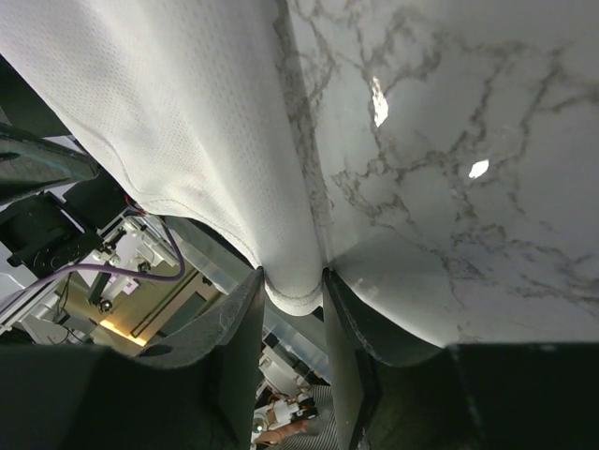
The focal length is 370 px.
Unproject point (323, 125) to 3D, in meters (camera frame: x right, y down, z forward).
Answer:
(0.005, -0.020, 0.072)

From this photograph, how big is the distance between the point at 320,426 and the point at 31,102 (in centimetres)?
93.5

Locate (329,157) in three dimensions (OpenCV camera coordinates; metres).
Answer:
(0.007, -0.015, 0.080)

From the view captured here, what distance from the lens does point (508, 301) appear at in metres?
0.07

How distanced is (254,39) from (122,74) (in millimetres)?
65

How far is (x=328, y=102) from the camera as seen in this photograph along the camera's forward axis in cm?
6.6

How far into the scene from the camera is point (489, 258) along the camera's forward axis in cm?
6.8

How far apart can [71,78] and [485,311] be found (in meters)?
0.14

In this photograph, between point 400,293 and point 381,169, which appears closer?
point 381,169

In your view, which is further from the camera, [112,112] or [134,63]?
[112,112]

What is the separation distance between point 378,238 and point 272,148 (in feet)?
0.12

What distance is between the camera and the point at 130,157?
0.14m

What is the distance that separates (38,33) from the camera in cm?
10.3

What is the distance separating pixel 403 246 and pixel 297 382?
986mm

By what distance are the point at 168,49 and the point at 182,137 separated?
0.05 meters

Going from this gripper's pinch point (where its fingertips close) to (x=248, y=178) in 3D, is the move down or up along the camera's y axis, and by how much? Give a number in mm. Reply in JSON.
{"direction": "up", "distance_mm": 33}

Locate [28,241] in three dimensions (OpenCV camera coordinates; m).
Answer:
(-0.296, 0.017, 0.398)

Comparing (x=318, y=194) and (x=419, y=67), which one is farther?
(x=318, y=194)

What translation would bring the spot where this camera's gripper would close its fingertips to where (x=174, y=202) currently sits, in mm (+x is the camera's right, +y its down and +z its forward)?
(-54, -31, 15)

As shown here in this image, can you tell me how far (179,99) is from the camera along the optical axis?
0.08m

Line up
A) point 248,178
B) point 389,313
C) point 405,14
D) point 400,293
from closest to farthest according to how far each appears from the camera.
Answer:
point 405,14, point 248,178, point 400,293, point 389,313

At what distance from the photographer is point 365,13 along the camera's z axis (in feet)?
0.15

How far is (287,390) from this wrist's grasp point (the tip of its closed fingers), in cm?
92.8

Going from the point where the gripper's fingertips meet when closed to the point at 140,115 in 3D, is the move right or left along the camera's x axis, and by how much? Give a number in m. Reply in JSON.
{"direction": "left", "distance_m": 0.049}

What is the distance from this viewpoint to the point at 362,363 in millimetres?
67

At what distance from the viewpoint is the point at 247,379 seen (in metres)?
0.10

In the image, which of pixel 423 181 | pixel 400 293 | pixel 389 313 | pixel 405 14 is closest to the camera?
pixel 405 14
